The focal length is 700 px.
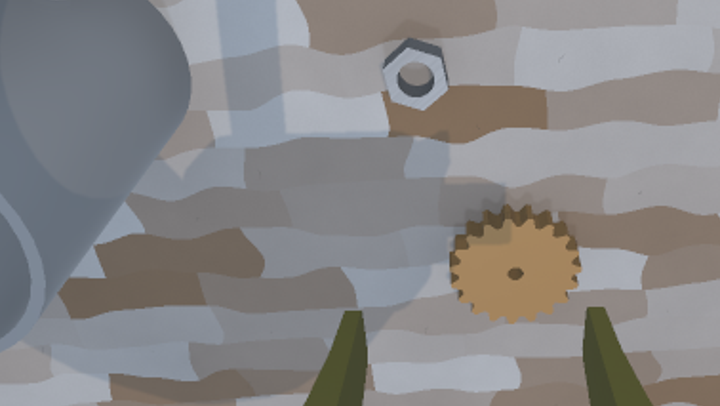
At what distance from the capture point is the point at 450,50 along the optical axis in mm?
234

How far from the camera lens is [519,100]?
240 mm

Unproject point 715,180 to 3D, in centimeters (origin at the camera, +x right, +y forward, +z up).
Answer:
(13.2, 24.7, 0.9)

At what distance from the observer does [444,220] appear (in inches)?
10.61

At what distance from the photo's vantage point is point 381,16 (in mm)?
231

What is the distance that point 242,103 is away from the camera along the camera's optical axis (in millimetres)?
253

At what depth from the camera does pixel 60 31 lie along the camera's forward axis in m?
0.197

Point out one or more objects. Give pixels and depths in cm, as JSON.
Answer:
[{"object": "mug", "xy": [4, 117], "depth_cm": 16.4}, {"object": "nut", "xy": [406, 90], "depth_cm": 23.6}, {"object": "gear", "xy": [515, 263], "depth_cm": 26.4}]

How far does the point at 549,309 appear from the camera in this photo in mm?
274

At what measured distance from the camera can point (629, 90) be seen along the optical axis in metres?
0.234

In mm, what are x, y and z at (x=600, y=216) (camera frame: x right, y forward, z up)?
(93, 261, -5)
